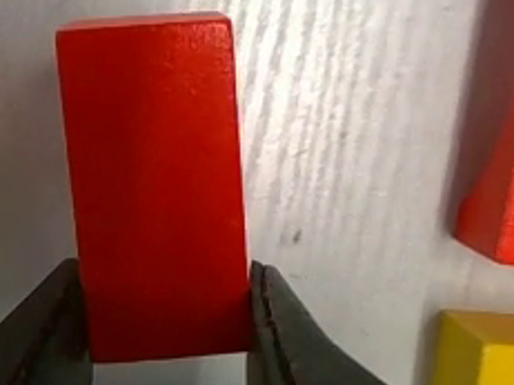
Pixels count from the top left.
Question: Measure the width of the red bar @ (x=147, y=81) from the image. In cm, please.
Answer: roughly 2.5 centimeters

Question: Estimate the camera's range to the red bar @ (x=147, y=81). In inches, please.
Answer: Looks like 4.8 inches.

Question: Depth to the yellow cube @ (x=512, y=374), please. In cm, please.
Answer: 17.1 centimeters from the camera.

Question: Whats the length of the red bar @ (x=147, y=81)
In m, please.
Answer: 0.050 meters end to end.

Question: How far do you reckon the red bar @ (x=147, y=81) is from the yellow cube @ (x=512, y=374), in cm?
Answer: It comes to 9.8 centimeters.

